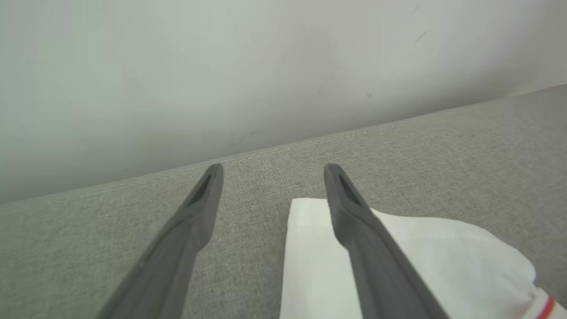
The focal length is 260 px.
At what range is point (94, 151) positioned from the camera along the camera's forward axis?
23.6cm

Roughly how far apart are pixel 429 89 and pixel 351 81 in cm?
14.6

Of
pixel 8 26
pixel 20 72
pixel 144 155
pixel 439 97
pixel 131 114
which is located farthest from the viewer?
pixel 439 97

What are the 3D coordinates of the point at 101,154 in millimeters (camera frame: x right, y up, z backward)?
(-181, 5, -242)

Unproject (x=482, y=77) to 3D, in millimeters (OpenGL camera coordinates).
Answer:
(299, 123, -383)

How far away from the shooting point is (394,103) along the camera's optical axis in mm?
355

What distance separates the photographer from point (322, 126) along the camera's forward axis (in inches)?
13.28

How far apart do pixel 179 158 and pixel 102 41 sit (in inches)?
5.88

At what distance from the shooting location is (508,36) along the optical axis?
12.79 inches

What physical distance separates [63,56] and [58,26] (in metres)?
0.023

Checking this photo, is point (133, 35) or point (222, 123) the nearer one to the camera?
point (133, 35)

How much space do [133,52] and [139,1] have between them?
39 millimetres

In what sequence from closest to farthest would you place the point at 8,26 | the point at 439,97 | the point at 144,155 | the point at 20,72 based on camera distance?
the point at 8,26 < the point at 20,72 < the point at 144,155 < the point at 439,97

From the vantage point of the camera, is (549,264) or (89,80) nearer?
(549,264)

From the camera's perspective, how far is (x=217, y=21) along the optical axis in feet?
0.599

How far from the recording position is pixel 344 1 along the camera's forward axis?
0.207 meters

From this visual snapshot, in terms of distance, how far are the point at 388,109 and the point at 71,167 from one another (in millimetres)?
388

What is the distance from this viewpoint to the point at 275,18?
0.197 meters

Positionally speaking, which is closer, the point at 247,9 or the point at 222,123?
the point at 247,9

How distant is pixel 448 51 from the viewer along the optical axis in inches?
12.08

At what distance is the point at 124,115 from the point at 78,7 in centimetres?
9.5

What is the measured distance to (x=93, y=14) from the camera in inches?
5.89

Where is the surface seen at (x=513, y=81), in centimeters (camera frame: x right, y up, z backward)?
(38.8, 13.1, -42.9)
